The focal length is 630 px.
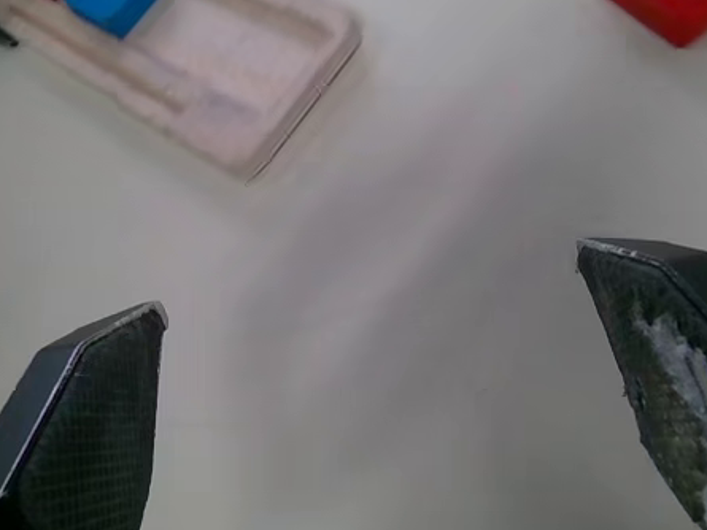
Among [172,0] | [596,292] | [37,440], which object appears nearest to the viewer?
[37,440]

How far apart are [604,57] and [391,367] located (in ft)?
0.295

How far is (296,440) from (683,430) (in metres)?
0.082

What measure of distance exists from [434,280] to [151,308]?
6.9 centimetres

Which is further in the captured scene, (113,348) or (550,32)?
(550,32)

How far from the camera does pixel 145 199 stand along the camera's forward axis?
0.179 m

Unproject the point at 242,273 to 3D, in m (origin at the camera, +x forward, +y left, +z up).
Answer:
(0.160, 0.029, -0.002)

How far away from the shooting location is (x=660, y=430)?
0.084m

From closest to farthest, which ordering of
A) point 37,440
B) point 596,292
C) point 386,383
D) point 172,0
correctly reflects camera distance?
point 37,440, point 596,292, point 386,383, point 172,0

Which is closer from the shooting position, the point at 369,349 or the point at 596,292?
the point at 596,292

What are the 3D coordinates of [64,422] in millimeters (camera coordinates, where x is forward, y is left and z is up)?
(67, 32, -17)

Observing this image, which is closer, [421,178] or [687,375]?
[687,375]

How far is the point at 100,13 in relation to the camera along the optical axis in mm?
202

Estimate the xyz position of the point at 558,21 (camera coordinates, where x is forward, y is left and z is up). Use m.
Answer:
(0.161, -0.052, 0.062)

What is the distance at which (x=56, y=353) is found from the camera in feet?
0.243

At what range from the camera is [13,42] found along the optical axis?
0.220 metres

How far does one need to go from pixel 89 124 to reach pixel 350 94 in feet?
0.288

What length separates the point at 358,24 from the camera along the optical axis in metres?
0.178

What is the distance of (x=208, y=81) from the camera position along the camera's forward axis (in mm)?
187

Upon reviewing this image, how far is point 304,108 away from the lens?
0.175 meters

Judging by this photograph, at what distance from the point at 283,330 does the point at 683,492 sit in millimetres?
93

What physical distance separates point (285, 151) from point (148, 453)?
10.2 centimetres

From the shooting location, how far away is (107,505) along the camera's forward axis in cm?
7.2
